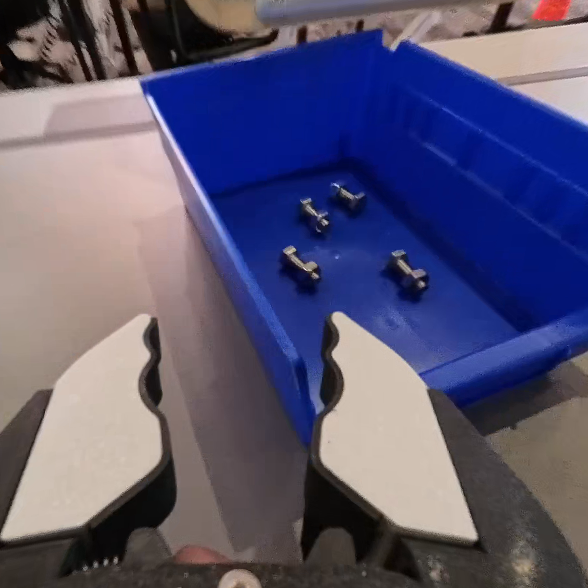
Operator: Is the camera more than 20 cm away from the point at (102, 117)? Return a boolean.
Robot: true
Operator: How far is the point at (467, 32) from where the picture was taken (centimeters)? No need to be exact. Digits only.
Robot: 308
Operator: How much distance lies between the point at (467, 32) and the point at (517, 554), point to point (centimeters)? No need to be exact. Digits only.
Robot: 373
Operator: What's the depth of the point at (138, 126) in this frame (centimeters)? No need to be exact. Digits only.
Robot: 47
